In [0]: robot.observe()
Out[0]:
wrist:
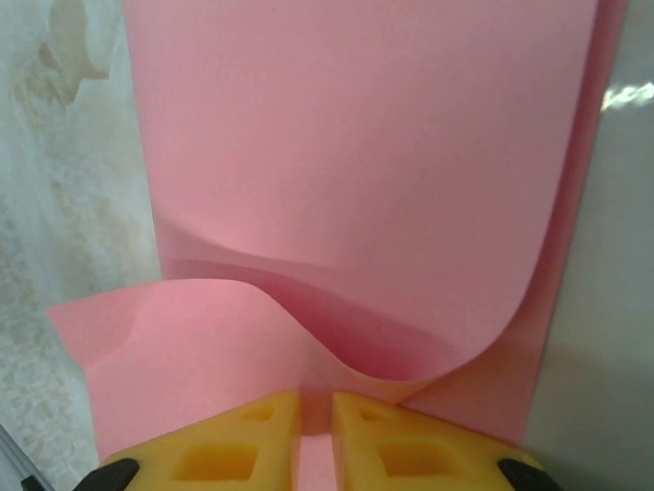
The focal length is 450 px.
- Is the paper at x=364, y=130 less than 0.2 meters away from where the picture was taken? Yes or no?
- Yes
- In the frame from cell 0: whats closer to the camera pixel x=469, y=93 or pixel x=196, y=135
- Pixel x=469, y=93
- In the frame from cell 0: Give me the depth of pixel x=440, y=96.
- Approx. 0.061 meters
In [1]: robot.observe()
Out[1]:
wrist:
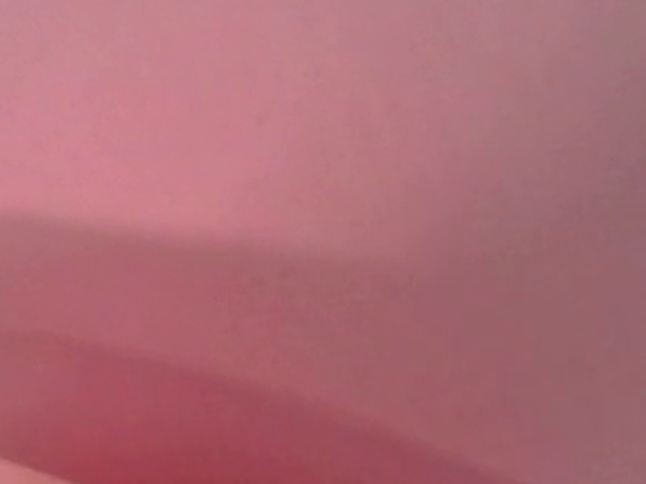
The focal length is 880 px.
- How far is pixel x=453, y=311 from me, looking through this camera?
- Approx. 0.069 meters
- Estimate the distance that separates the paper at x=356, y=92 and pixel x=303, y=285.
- Approx. 0.017 meters
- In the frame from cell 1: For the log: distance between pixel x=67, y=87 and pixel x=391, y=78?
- Approx. 0.037 meters
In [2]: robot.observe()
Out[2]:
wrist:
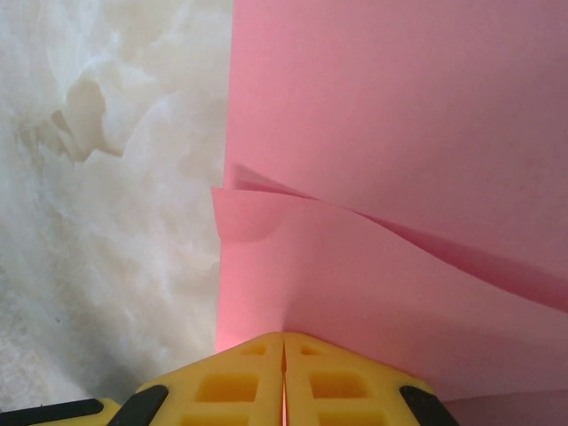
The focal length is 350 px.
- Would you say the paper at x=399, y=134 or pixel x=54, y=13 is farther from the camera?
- Pixel x=54, y=13
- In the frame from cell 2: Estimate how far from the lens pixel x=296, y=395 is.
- Approx. 0.060 meters
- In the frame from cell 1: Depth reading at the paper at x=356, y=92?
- Approx. 0.070 meters
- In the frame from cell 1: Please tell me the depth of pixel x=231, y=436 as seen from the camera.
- Approx. 0.085 meters
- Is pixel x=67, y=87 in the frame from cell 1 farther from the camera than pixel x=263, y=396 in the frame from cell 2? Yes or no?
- Yes
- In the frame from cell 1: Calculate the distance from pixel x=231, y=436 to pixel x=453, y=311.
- Approx. 0.029 meters
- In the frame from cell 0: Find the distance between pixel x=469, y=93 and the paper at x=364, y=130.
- Approx. 0.018 meters
